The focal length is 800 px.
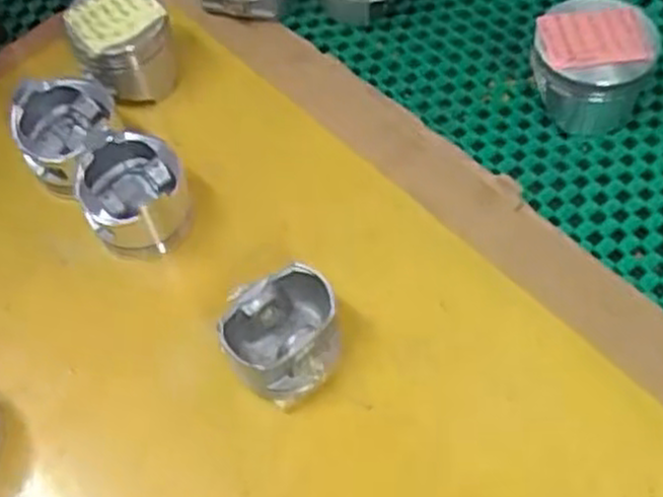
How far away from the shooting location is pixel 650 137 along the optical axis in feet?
1.900

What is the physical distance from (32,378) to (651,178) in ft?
1.429

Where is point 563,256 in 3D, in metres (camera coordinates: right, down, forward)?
(0.149, 0.006, 0.526)

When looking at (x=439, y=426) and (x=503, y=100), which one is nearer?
(x=439, y=426)

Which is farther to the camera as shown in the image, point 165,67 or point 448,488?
point 165,67

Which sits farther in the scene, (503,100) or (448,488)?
(503,100)

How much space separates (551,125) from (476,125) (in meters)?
0.051

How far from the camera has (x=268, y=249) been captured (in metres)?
0.524

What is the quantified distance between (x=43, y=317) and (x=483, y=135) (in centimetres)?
33.2

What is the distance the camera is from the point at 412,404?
0.466 m

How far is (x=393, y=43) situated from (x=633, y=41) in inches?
6.75

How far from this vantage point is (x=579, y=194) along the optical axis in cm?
55.6

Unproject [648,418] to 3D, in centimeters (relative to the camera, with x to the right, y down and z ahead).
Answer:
(18.1, 9.8, 45.9)

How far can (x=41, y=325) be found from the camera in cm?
51.9

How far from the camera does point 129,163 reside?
540 millimetres

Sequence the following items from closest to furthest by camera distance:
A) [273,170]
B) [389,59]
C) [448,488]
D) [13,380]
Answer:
1. [448,488]
2. [13,380]
3. [273,170]
4. [389,59]

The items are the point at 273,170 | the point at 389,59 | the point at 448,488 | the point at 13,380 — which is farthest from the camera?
the point at 389,59

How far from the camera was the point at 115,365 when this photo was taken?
50.0cm

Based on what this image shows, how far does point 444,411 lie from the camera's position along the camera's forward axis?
0.463 meters

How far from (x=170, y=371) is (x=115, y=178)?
14.4 cm

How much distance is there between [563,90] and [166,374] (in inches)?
12.77

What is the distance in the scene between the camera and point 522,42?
2.053ft

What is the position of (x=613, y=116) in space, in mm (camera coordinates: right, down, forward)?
(197, -91, 585)
